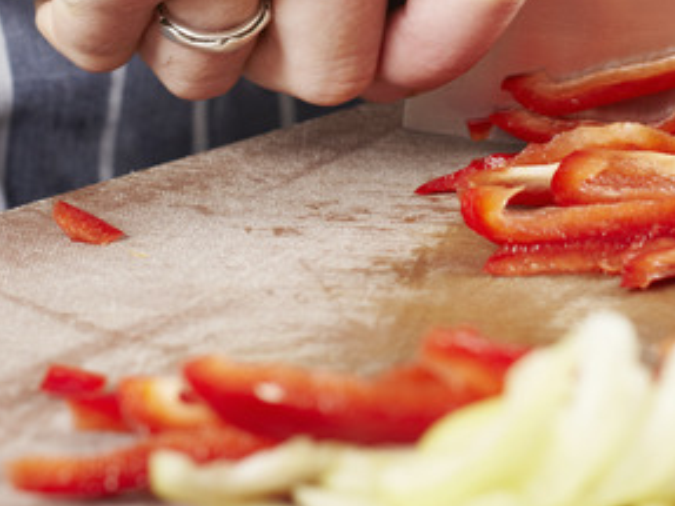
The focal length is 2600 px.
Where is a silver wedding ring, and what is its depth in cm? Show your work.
Pixel: (215, 38)
Edge pixels: (163, 34), (266, 27)
Apparent size = sqrt((266 - 163)^2 + (34 - 27)^2) = 103 px
Physical size ≈ 2.0 cm
Depth = focal length * physical size / apparent size = 2600 * 2.0 / 103 = 50.5 cm
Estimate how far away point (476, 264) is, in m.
0.511
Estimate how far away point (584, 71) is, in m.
0.564
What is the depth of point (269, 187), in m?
0.549
